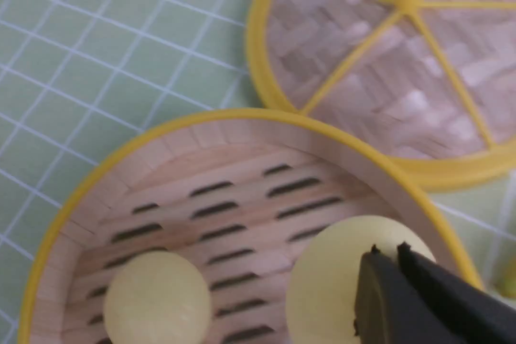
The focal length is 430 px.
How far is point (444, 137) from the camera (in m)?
0.26
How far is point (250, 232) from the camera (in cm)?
25.0
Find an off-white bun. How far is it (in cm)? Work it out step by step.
Pixel: (158, 311)
Endpoints: (105, 297), (210, 297)
Size in the image = 210 - 105 = 105 px
Real size: about 5.4 cm
Distance from the camera = focal length * real size / size in the image = 430 * 5.4 / 105 = 22.1 cm
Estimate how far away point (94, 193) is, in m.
0.25
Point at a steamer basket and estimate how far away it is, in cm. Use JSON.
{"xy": [221, 190], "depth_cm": 26.6}
